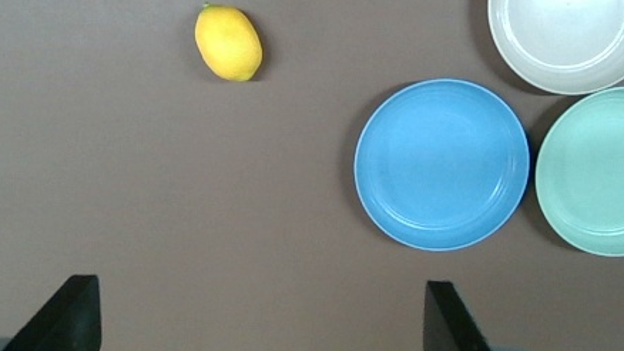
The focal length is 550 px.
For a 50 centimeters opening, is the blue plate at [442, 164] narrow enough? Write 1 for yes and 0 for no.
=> 1
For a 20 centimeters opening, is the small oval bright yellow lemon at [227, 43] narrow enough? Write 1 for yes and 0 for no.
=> 1
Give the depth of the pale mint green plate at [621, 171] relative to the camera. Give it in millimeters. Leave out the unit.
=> 641
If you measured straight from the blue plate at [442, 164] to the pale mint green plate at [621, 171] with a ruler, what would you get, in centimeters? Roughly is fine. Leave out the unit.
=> 21
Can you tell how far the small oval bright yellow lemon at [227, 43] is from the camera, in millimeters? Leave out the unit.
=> 569
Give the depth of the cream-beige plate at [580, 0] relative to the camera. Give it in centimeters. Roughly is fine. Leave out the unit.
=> 61
